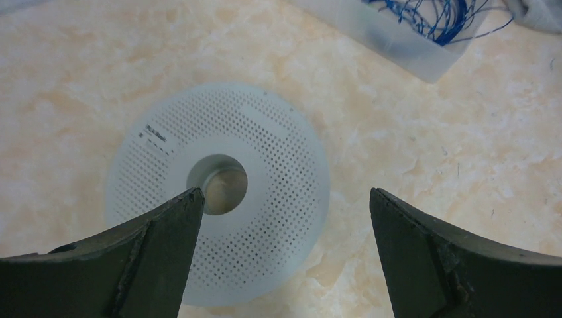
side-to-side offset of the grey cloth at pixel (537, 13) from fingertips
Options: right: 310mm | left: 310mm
right: 310mm
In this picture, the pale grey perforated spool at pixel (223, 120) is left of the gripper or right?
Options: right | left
left
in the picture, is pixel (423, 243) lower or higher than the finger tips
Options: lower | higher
lower
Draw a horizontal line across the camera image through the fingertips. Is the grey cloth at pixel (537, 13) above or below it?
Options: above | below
above
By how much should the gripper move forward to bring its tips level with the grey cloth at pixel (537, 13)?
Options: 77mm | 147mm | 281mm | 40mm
281mm
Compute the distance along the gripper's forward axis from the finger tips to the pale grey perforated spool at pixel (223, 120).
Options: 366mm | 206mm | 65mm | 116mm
116mm
